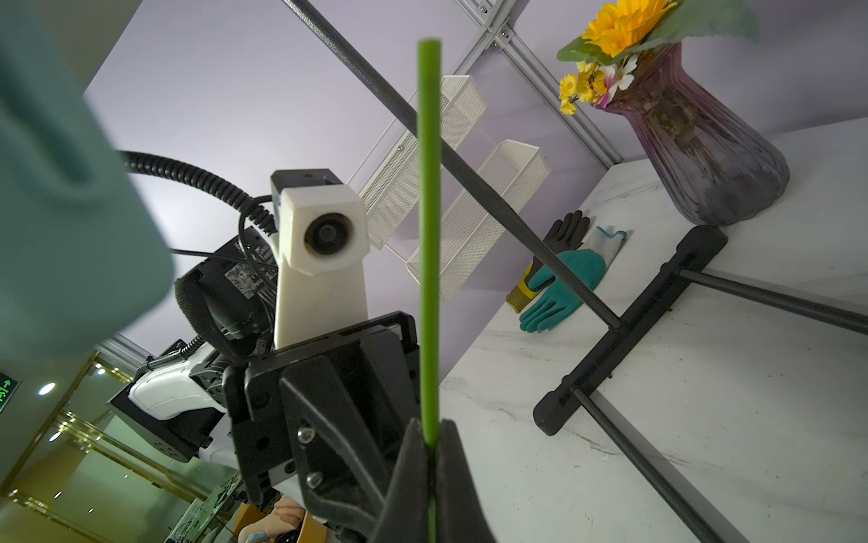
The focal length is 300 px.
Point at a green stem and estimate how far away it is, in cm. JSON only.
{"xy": [429, 46], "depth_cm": 5.7}
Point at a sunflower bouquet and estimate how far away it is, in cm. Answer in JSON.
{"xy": [634, 27], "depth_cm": 27.1}
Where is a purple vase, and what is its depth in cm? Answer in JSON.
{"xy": [721, 168], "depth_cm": 34.4}
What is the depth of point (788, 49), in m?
0.349
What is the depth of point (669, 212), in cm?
46.3
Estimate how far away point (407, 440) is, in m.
0.085
